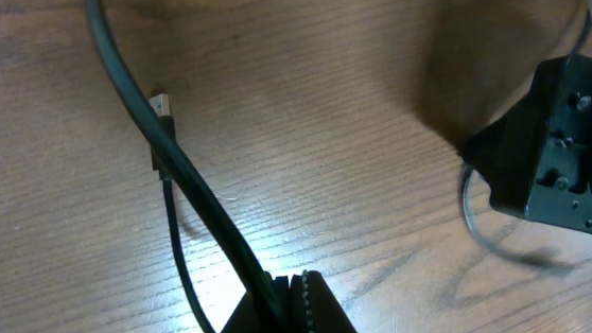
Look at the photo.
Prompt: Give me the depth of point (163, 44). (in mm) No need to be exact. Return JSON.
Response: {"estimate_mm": 186}

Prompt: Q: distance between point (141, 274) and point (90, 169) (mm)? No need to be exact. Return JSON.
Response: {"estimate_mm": 65}

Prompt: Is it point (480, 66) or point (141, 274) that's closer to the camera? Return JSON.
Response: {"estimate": "point (141, 274)"}

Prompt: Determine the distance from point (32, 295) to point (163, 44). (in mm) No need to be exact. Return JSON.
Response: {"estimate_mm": 154}

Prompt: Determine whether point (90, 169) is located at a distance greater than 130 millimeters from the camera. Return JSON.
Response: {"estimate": true}

